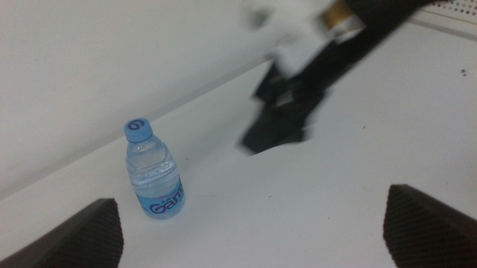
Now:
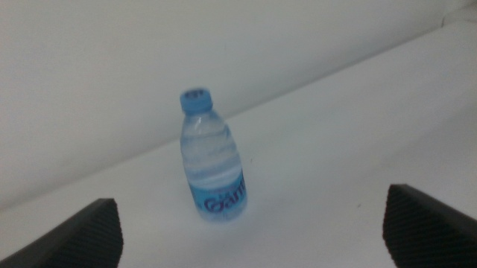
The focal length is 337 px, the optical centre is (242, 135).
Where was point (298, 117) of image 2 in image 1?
[226, 115]
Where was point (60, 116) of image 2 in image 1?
[2, 128]
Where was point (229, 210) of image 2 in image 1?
[171, 209]
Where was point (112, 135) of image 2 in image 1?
[54, 139]
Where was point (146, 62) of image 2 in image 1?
[82, 71]
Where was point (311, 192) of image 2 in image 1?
[236, 187]
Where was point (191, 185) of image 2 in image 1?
[137, 194]
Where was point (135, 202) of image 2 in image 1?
[86, 204]
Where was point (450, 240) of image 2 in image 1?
on the gripper
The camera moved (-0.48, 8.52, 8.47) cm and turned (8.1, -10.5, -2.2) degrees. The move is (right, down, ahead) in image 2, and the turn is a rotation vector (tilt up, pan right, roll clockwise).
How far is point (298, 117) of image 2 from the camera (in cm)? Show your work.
Match in image 1: (226, 115)
Lens distortion: small
Without the rotation = (226, 115) rotated by (-8.1, 10.5, 2.2) degrees = (288, 163)
Parallax in y = 163 − 117 = 46 px
Pixels from centre = 163 − 135 = 28 px
Depth = (focal length × move down − pixels from centre × move ahead) ÷ parallax = (337 × 8.52 − 28 × 8.47) ÷ 46 = (2871.24 − 237.16) ÷ 46 = 2634.08 ÷ 46 = 57.3 cm
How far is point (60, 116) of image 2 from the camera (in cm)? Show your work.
Match in image 1: (2, 128)
Lens distortion: small
Without the rotation = (2, 128) rotated by (-8.1, 10.5, 2.2) degrees = (84, 167)
Parallax in y = 167 − 116 = 51 px
Pixels from centre = 167 − 135 = 32 px
Depth = (focal length × move down − pixels from centre × move ahead) ÷ parallax = (337 × 8.52 − 32 × 8.47) ÷ 51 = (2871.24 − 271.04) ÷ 51 = 2600.2 ÷ 51 = 51.0 cm
